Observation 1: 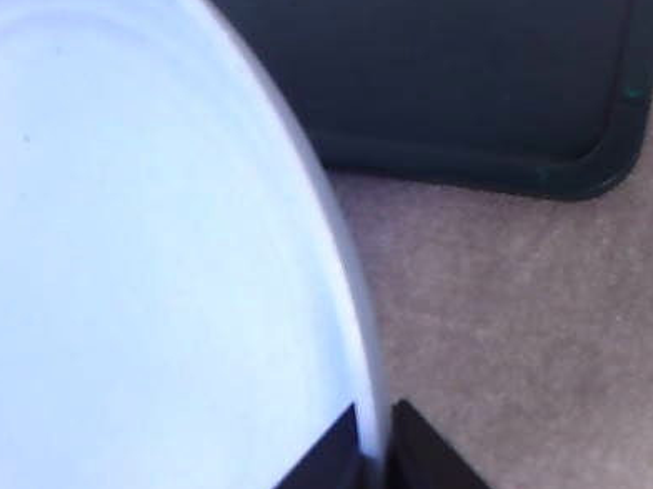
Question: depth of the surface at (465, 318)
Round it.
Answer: Somewhere near 26 cm.

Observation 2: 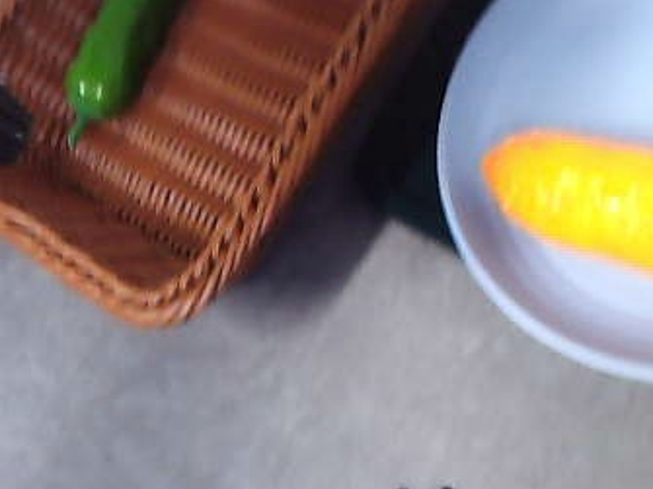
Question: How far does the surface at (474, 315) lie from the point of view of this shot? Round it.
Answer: It's 35 cm away.

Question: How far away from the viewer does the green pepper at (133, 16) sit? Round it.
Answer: The green pepper at (133, 16) sits about 44 cm away.

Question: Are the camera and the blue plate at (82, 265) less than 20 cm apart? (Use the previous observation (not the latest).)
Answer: Yes.

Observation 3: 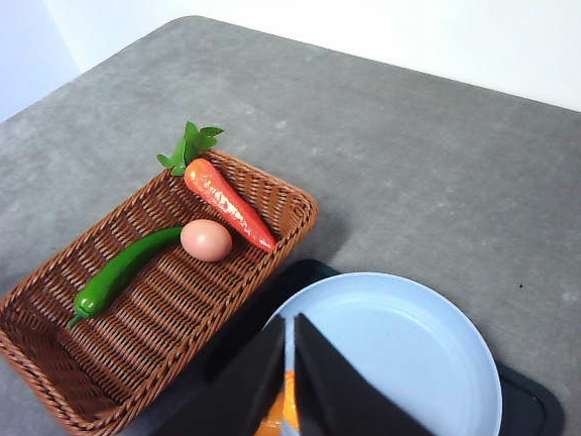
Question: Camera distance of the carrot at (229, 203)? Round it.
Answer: The camera is 50 cm from the carrot at (229, 203).

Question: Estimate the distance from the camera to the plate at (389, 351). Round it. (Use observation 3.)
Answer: It's 40 cm away.

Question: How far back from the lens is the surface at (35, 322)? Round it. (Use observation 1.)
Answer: Somewhere near 18 cm.

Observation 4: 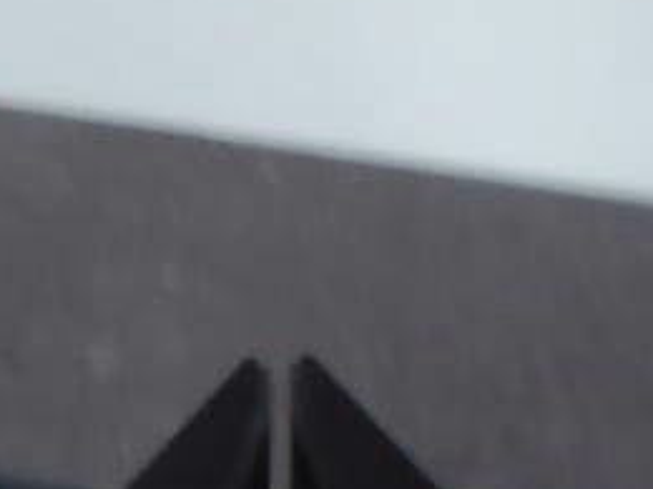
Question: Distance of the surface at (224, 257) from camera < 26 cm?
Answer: No.

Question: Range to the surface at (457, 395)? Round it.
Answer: 55 cm or so.

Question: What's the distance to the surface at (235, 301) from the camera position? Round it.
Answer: It's about 60 cm away.

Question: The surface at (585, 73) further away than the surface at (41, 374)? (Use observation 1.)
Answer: Yes.

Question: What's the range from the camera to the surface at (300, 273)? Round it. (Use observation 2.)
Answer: Its depth is about 40 cm.

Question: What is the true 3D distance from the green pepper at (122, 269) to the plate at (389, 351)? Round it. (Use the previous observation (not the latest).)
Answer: My estimate is 28 cm.

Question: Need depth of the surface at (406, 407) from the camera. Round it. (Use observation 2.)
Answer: Somewhere near 35 cm.

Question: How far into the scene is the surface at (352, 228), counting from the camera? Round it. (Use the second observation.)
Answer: It's roughly 39 cm from the lens.

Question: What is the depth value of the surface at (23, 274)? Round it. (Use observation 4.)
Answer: The camera is 59 cm from the surface at (23, 274).

